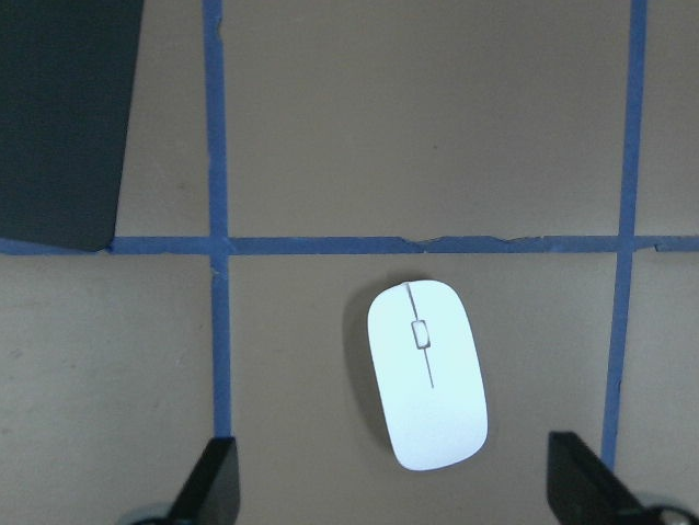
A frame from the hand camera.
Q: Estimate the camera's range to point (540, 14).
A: 11.0 inches, roughly.
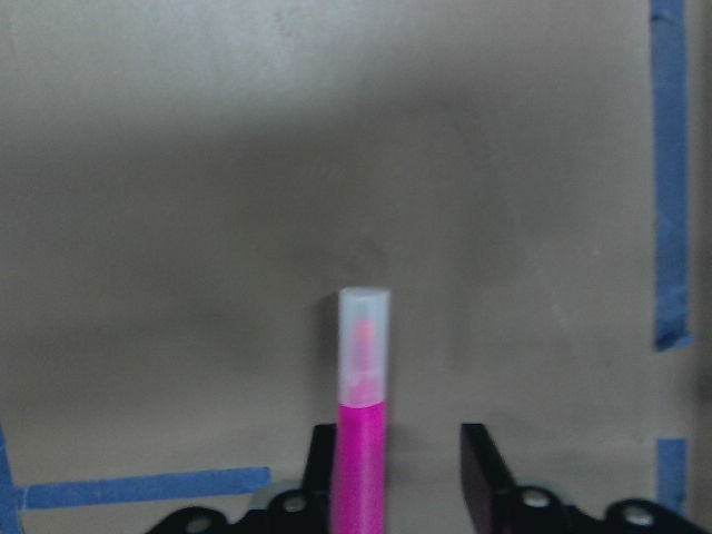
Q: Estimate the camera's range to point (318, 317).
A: 6.8 inches, roughly.
